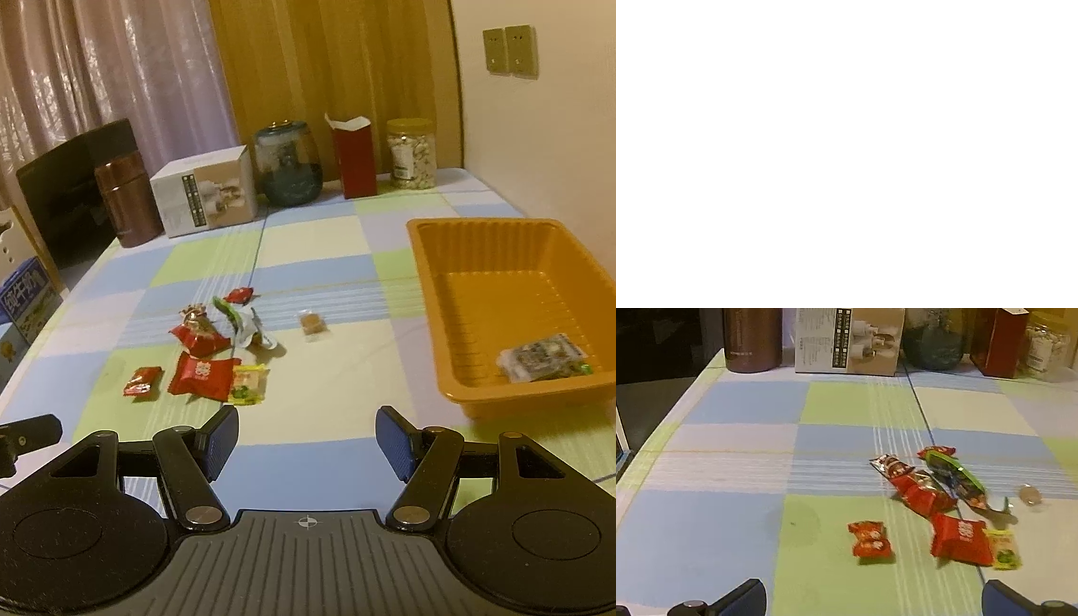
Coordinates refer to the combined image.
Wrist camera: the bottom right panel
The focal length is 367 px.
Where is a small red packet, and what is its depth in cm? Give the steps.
Pixel: (870, 541)
Endpoints: (853, 545), (888, 538)
Apparent size = sqrt((888 - 853)^2 + (545 - 538)^2) = 36 px
Real size: about 3.1 cm
Distance from the camera = focal length * real size / apparent size = 367 * 3.1 / 36 = 31.6 cm
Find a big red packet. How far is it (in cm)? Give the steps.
Pixel: (960, 539)
Endpoints: (957, 561), (965, 520)
Apparent size = sqrt((965 - 957)^2 + (561 - 520)^2) = 42 px
Real size: about 3.7 cm
Distance from the camera = focal length * real size / apparent size = 367 * 3.7 / 42 = 32.3 cm
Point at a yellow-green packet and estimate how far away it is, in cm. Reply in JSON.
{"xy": [1002, 548], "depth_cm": 31.2}
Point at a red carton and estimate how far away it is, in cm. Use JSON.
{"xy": [998, 331], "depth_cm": 60.7}
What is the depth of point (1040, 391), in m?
0.65
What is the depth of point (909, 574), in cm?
30.1
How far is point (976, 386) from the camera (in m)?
0.63
